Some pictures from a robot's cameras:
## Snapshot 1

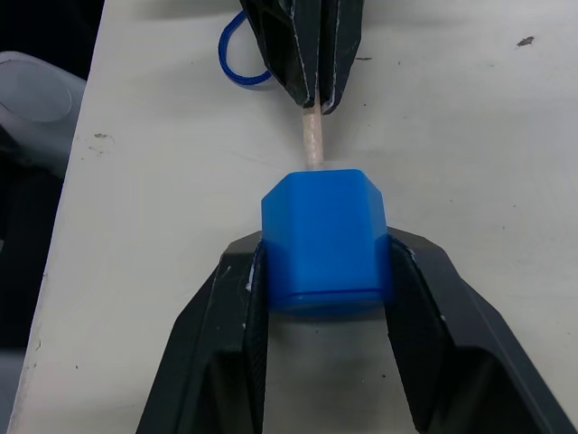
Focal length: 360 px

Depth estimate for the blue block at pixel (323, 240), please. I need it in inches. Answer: 3.1
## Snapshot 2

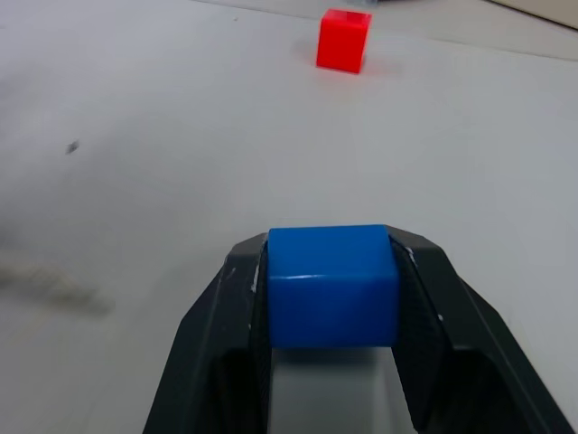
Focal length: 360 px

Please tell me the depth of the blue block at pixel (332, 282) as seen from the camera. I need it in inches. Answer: 2.9
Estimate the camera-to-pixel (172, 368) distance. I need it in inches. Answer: 2.3
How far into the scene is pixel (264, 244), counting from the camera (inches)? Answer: 3.2
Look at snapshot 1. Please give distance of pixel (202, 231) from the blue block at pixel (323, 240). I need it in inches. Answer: 1.6
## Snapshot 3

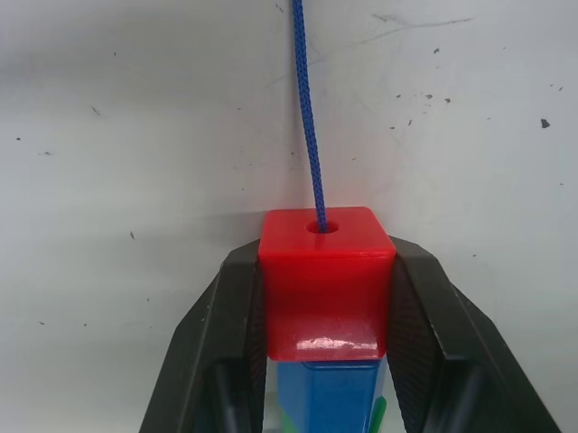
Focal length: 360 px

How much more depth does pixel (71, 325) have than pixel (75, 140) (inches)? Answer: 1.0
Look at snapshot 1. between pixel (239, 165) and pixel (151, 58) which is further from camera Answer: pixel (151, 58)
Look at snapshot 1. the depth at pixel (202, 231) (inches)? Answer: 4.1
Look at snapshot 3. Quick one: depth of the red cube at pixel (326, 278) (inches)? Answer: 3.1
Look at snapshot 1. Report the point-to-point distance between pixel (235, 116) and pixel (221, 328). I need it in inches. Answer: 3.1
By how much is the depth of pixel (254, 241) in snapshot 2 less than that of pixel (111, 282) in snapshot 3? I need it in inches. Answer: 0.8
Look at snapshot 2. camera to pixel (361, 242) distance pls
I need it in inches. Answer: 3.2
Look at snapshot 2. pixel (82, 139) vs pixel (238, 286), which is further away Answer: pixel (82, 139)
